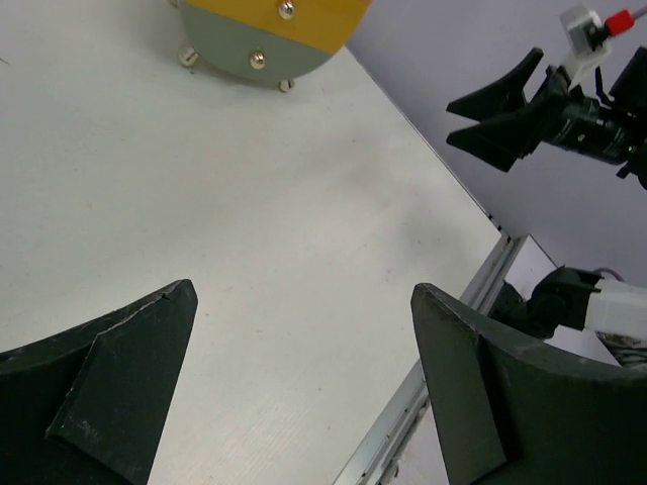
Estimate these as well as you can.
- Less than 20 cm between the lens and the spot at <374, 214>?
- no
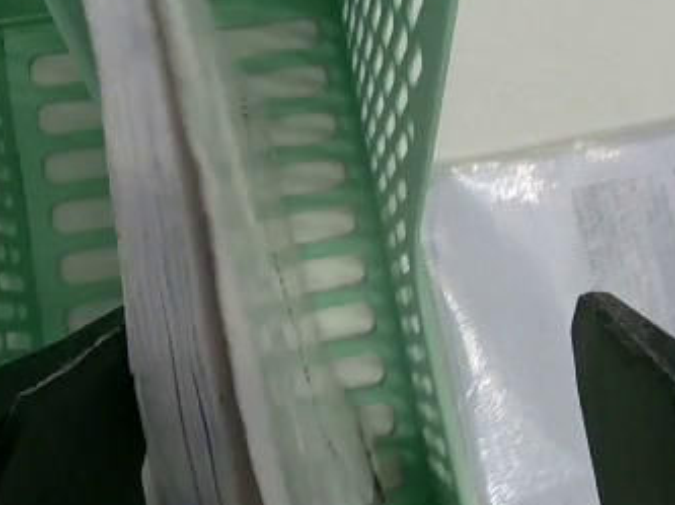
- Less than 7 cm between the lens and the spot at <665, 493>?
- no
